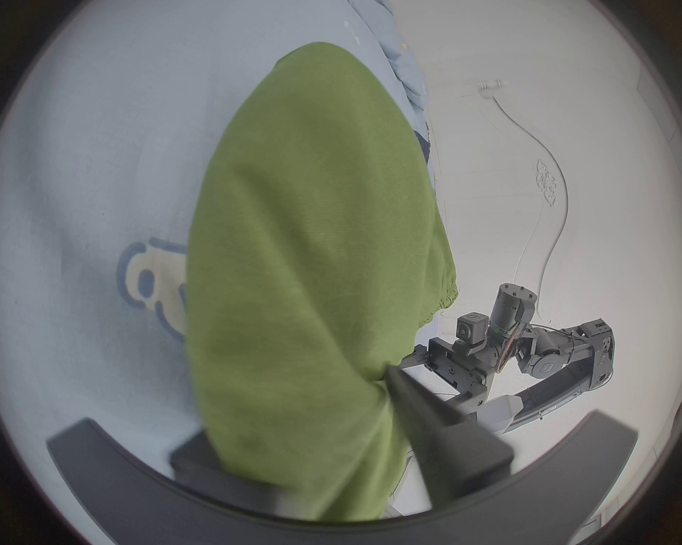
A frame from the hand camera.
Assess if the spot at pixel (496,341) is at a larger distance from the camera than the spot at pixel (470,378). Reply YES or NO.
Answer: YES
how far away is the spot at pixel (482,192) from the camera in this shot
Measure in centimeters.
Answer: 65.7 cm
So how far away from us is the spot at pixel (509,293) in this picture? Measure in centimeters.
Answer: 18.6 cm
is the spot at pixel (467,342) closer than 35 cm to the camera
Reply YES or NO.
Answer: YES
